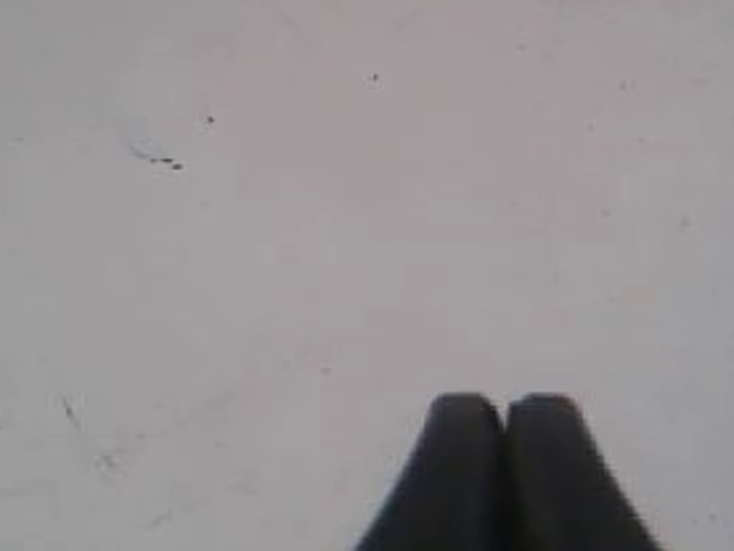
How far does the camera sit from the surface at (189, 329) in millimeters? Number only. 260
Range to the surface at (544, 46) in millimeters? Number only. 293
how about the surface at (502, 252), is it farther than 570 mm from the camera
(Y/N) N
